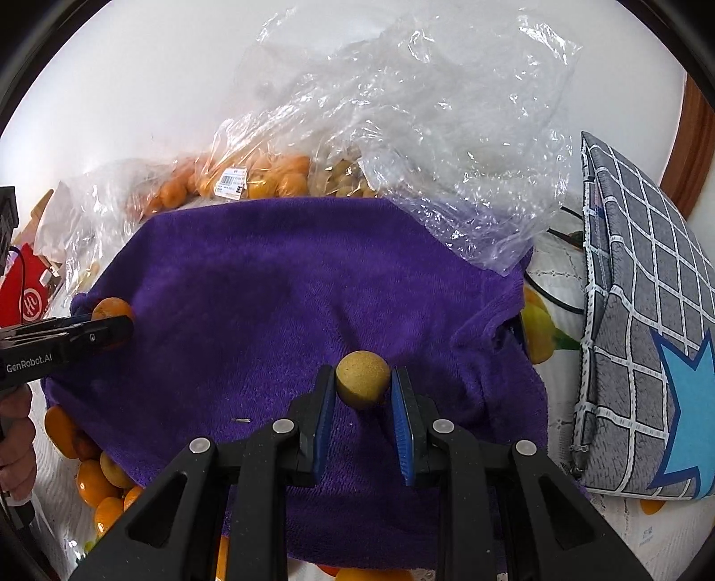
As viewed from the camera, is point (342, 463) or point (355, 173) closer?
point (342, 463)

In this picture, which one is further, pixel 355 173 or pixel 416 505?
pixel 355 173

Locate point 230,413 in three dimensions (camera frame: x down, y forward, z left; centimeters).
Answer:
(5.9, 12.7, 7.1)

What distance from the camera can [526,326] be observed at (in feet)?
0.52

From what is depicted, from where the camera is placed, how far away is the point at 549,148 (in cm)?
12.5

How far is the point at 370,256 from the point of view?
19.5 centimetres

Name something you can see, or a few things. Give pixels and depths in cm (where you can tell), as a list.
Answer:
- checked bag (635, 313)
- small tan round fruit (362, 384): 10.8 cm

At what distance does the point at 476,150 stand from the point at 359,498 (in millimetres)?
222

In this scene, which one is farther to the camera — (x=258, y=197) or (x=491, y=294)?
(x=258, y=197)

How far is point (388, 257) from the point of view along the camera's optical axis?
0.632ft

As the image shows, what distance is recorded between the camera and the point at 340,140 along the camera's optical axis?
238 mm

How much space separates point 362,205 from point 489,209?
90mm

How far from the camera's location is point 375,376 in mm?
109

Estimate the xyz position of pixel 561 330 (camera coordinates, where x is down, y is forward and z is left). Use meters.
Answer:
(0.018, 0.153, -0.137)

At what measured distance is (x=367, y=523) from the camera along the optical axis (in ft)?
0.29

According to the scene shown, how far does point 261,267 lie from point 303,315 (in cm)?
6.4

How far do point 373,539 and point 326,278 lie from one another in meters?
0.15

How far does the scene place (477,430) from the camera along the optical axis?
0.11 m
